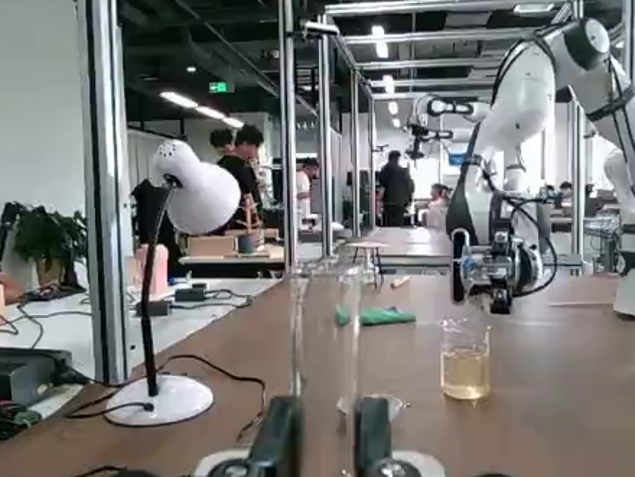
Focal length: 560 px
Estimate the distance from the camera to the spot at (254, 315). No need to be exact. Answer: 136 cm
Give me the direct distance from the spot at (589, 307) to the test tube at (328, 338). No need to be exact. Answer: 136 cm
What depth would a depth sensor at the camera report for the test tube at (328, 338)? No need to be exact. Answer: 14 cm
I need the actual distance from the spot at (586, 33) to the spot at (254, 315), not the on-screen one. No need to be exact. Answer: 94 cm
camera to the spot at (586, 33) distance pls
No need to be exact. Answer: 105 cm
